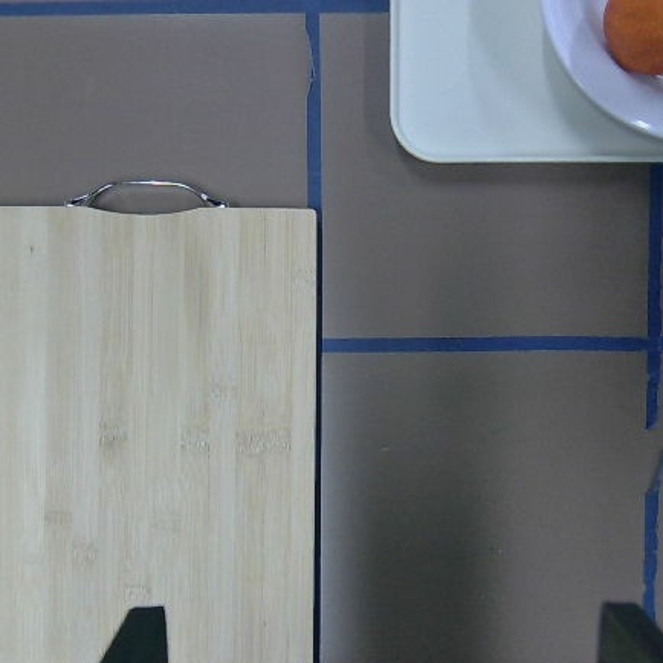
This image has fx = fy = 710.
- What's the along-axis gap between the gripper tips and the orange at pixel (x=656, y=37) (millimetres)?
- 320 mm forward.
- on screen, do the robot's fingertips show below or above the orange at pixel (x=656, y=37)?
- In the shot, the robot's fingertips are below the orange at pixel (x=656, y=37).
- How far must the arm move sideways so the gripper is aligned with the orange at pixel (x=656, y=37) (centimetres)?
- For the orange at pixel (x=656, y=37): 19.8 cm right.
